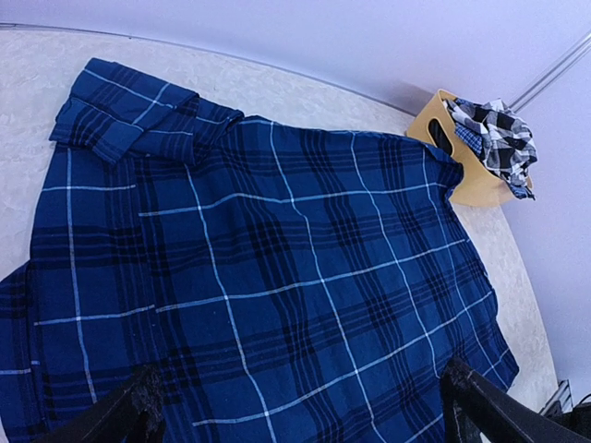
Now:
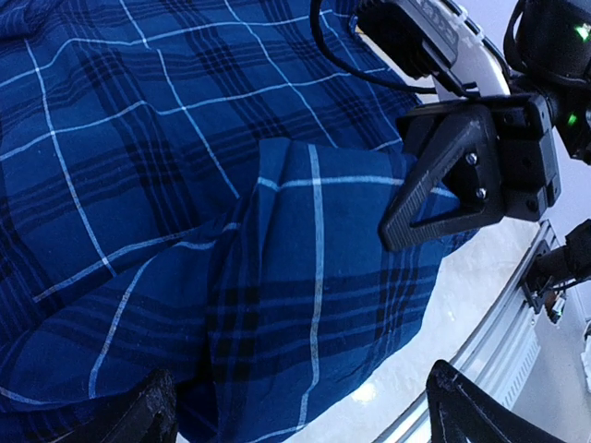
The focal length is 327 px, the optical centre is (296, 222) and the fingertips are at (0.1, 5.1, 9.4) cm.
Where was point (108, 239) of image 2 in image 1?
[270, 399]
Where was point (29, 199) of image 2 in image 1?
[209, 356]
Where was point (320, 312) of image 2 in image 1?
out of view
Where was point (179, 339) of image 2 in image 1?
out of view
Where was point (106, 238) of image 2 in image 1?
[268, 399]
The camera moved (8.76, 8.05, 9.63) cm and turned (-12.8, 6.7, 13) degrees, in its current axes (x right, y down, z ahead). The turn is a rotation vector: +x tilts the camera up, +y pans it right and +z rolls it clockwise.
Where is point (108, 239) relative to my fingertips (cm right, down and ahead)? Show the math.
Match in image 1: (270, 399)
Lens distortion: too large to triangulate
Depth ≈ 16.7 cm
Right of the camera ≈ -10.8 cm
Down from the camera ≈ 1.0 cm
From the fingertips = (right, down, depth) − fingertips = (-10.8, 1.0, 16.7) − (0.1, 5.1, 9.4) = (-10.9, -4.1, 7.3) cm
Between the fingers? no
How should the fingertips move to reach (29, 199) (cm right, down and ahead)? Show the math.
Match in image 1: (209, 356)
Lens distortion: too large to triangulate
Depth ≈ 15.4 cm
Right of the camera ≈ -16.5 cm
Down from the camera ≈ -1.4 cm
From the fingertips = (right, down, depth) − fingertips = (-16.5, -1.4, 15.4) − (0.1, 5.1, 9.4) = (-16.6, -6.5, 6.0) cm
Between the fingers? no
